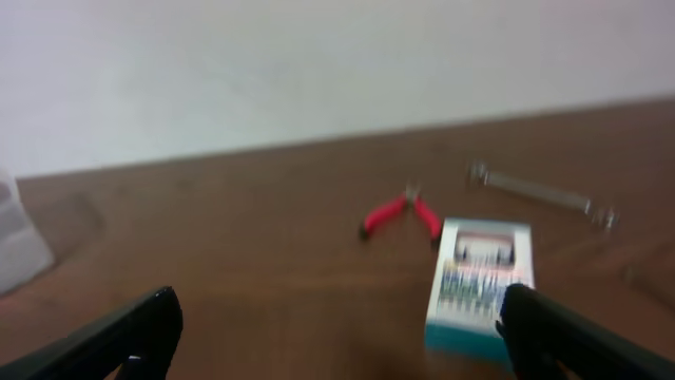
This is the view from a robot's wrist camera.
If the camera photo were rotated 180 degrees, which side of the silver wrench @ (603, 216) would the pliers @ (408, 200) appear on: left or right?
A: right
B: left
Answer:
A: right
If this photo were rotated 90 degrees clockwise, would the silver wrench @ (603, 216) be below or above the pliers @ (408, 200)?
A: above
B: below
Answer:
B: below
